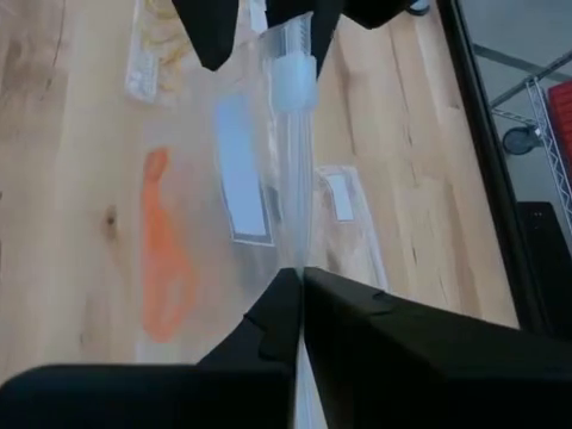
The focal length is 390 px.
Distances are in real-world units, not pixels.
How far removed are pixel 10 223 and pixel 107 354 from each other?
11.0 cm

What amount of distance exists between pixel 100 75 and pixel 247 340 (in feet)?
1.029

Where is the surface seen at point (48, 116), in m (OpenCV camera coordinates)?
(-0.180, -0.074, 0.279)

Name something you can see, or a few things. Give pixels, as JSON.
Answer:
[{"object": "orange bands", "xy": [160, 249]}]

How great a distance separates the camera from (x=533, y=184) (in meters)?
1.676

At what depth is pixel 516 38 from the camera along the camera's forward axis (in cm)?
216.5

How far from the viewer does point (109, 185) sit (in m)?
0.282

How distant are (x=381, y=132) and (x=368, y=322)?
0.388 meters

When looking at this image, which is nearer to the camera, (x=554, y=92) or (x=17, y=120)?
(x=17, y=120)

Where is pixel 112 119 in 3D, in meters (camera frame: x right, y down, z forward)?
(-0.139, -0.076, 0.299)

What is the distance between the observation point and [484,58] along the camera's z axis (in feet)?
6.431

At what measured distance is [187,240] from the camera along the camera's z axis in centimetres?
29.5

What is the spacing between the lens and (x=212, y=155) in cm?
32.8

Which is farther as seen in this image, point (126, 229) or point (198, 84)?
point (198, 84)

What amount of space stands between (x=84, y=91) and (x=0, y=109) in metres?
0.060

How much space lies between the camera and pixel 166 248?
28.6 cm

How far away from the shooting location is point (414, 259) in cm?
38.9

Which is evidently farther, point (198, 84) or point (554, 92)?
point (554, 92)
